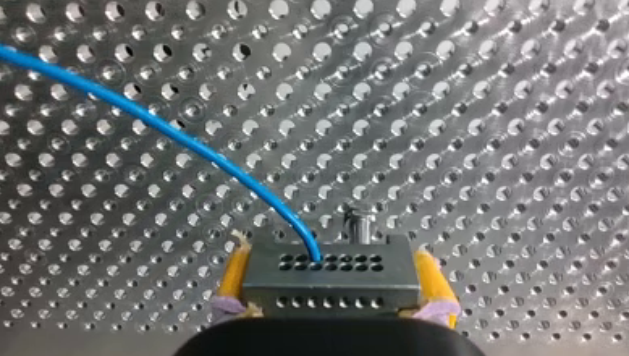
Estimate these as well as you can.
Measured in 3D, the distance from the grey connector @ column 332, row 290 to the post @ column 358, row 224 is 5.9 in.
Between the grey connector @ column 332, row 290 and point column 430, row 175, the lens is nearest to the grey connector @ column 332, row 290.
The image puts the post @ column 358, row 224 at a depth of 11.0 in.
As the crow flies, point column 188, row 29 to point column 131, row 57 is 1.4 in.
